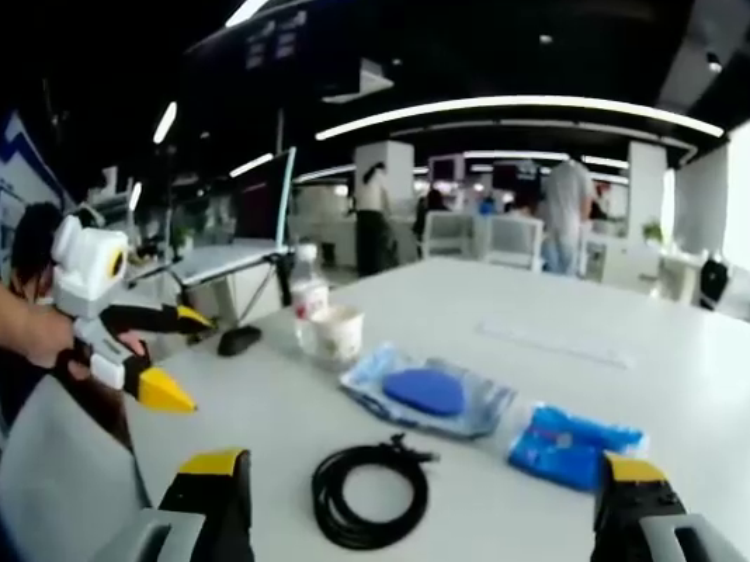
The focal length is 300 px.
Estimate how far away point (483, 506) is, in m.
0.22
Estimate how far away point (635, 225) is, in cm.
406.4
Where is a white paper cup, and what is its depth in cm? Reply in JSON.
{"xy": [334, 349], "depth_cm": 41.2}
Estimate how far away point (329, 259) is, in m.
4.61
